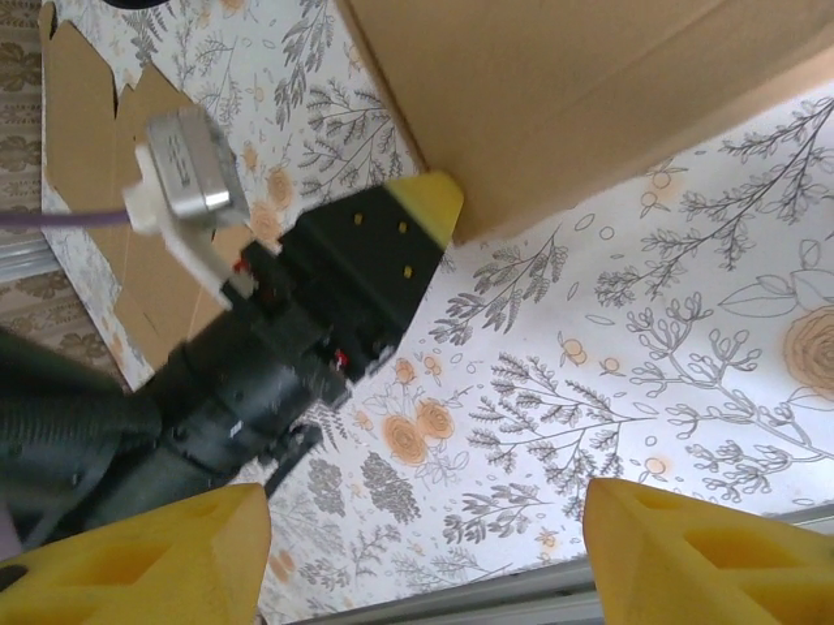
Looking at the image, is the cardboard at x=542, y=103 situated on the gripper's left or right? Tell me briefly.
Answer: Right.
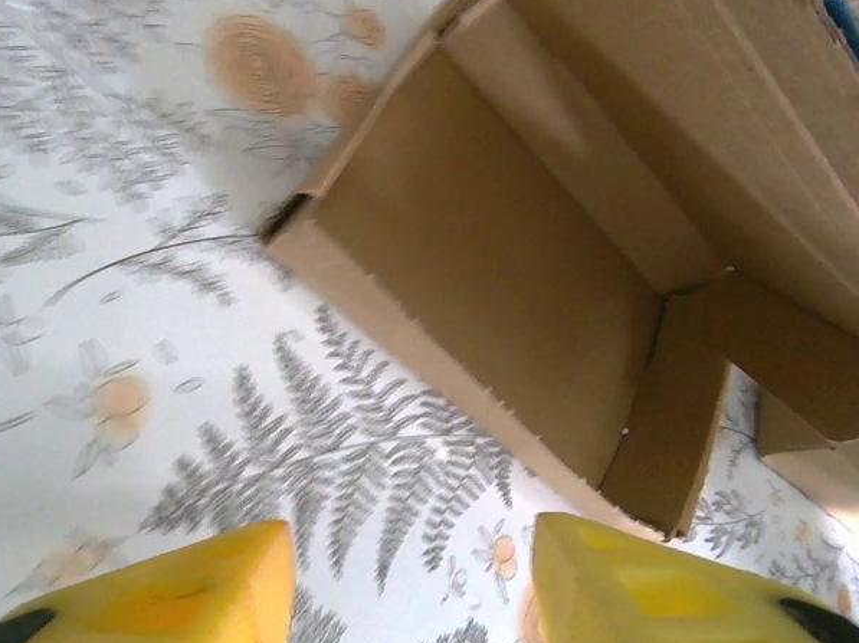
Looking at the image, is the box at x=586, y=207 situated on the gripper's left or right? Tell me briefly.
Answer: Right.
